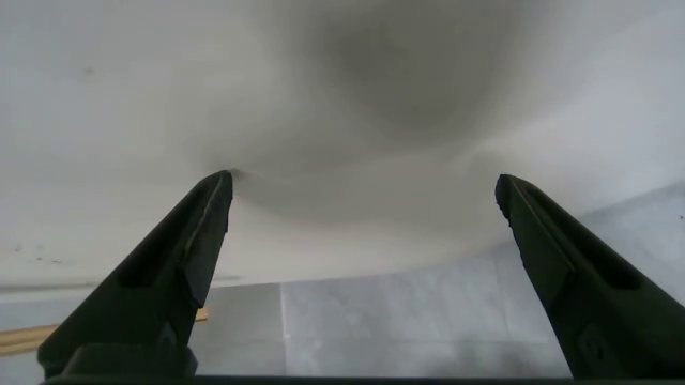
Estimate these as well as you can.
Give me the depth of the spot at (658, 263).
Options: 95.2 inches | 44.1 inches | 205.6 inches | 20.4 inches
20.4 inches
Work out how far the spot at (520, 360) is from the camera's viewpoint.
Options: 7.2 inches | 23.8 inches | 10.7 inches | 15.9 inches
23.8 inches
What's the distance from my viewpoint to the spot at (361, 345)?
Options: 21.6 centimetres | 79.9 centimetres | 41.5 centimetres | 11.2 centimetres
79.9 centimetres
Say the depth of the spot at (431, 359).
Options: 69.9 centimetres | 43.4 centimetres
69.9 centimetres
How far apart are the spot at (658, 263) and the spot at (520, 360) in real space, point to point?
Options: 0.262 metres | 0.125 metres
0.262 metres
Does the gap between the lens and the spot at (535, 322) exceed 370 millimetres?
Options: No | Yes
Yes
